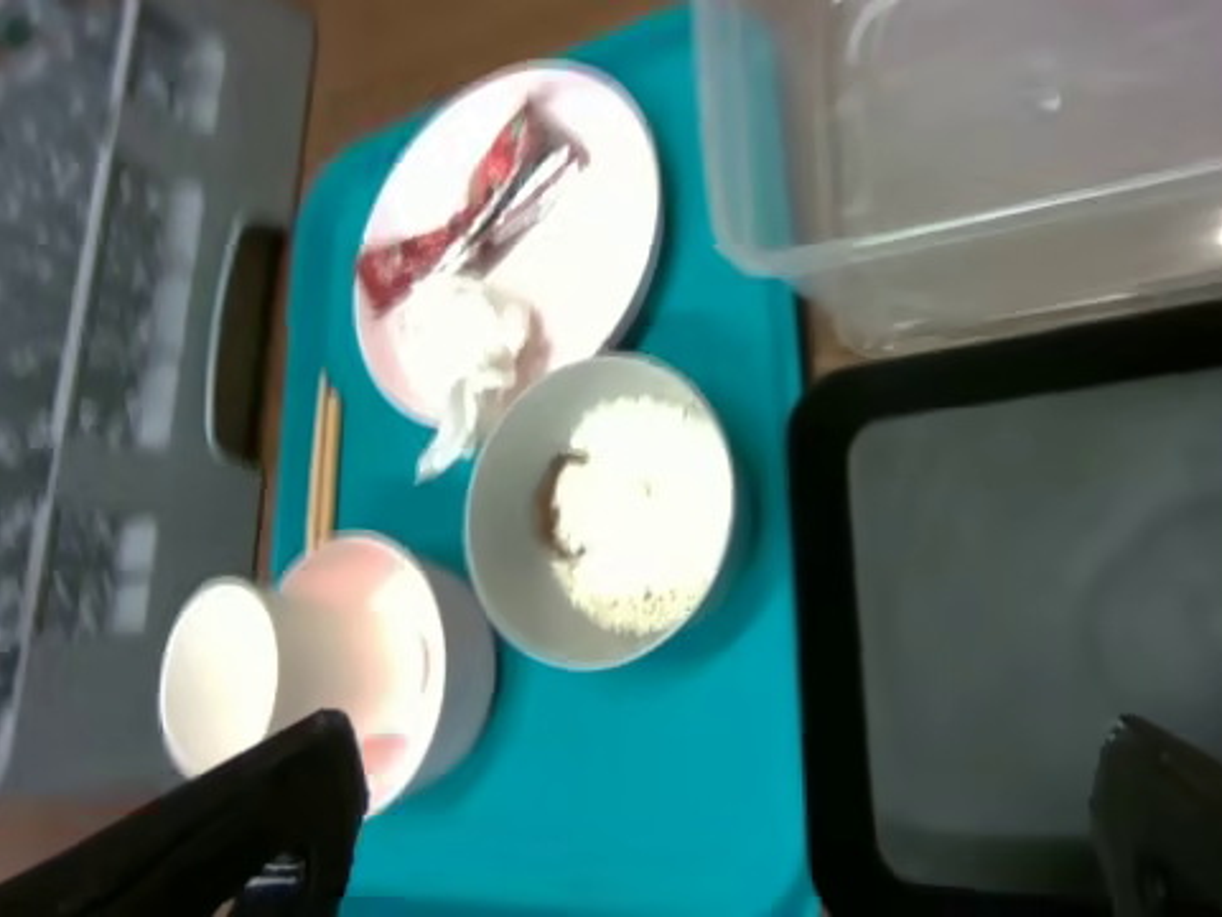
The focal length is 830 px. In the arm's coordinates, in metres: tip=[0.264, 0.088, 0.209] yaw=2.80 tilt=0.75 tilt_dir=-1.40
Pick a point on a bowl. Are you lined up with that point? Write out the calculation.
Bowl: pixel (535, 615)
Going straight down, the gripper lands at: (980, 672)
Gap right in the image ~ -0.166 m
Gap up in the image ~ 0.019 m
Image right, in the arm's axes = (cos(yaw), sin(yaw)) = (cos(2.80), sin(2.80)) = (-0.942, 0.335)
Image up, in the arm's axes = (-sin(yaw), cos(yaw)) = (-0.335, -0.942)
Move = gap right * image right + gap up * image up = -0.166 * (-0.942, 0.335) + 0.019 * (-0.335, -0.942) = (0.150, -0.074) m
New position = tip + move = (0.264, 0.088) + (0.150, -0.074) = (0.414, 0.014) m
Distance to move = sqrt(0.150**2 + (-0.074)**2) = 0.167 m
Lined up (within 0.02 m)? 0.167 >= 0.02, so no
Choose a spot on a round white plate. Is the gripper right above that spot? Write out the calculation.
Round white plate: pixel (574, 268)
Going straight down, the gripper lands at: (980, 672)
Gap right in the image ~ -0.174 m
Gap up in the image ~ 0.179 m
Image right, in the arm's axes = (cos(yaw), sin(yaw)) = (cos(2.80), sin(2.80)) = (-0.942, 0.335)
Image up, in the arm's axes = (-sin(yaw), cos(yaw)) = (-0.335, -0.942)
Move = gap right * image right + gap up * image up = -0.174 * (-0.942, 0.335) + 0.179 * (-0.335, -0.942) = (0.104, -0.227) m
New position = tip + move = (0.264, 0.088) + (0.104, -0.227) = (0.368, -0.139) m
Distance to move = sqrt(0.104**2 + (-0.227)**2) = 0.250 m
Lined up (within 0.02 m)? 0.250 >= 0.02, so no
